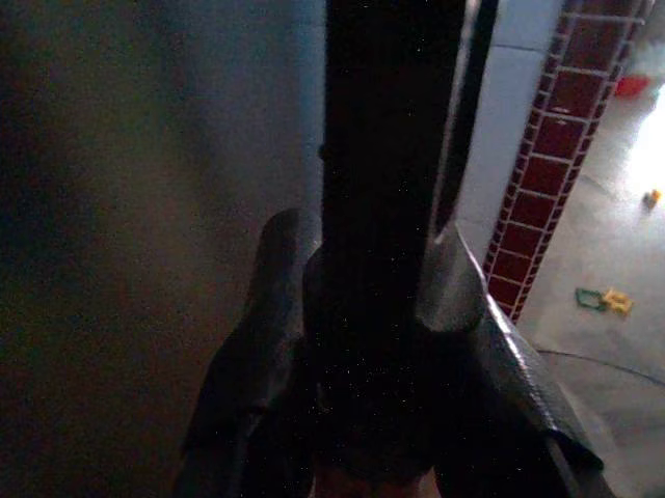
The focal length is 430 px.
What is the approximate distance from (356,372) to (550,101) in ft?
1.680

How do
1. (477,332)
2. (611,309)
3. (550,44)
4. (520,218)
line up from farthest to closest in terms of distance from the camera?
(611,309) → (520,218) → (550,44) → (477,332)

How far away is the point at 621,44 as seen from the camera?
419 mm

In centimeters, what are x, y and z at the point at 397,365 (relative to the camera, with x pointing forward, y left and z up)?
(6.1, -0.9, -1.7)

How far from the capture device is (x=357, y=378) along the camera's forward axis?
0.204 ft

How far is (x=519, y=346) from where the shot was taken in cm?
6.2

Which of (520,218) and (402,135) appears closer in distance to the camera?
(402,135)

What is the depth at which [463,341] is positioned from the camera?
0.197 feet

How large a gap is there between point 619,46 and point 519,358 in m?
0.492

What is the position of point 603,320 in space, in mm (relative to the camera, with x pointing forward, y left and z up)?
(1107, -699, -190)

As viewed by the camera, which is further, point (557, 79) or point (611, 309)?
point (611, 309)

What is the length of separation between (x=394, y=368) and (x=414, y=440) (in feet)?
0.050

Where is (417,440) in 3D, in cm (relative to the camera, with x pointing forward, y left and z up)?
(6.7, -1.3, -3.1)

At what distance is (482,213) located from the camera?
0.598m

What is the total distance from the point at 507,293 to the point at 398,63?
659 millimetres

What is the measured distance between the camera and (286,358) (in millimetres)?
61

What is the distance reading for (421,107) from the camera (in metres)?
0.062

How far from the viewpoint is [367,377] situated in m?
0.062

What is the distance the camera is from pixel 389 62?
0.061 metres

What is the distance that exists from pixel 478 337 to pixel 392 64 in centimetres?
4.1

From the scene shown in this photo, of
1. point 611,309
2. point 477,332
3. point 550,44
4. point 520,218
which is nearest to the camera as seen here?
point 477,332

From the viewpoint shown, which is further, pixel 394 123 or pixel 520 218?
pixel 520 218

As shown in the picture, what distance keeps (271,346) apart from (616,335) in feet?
4.106
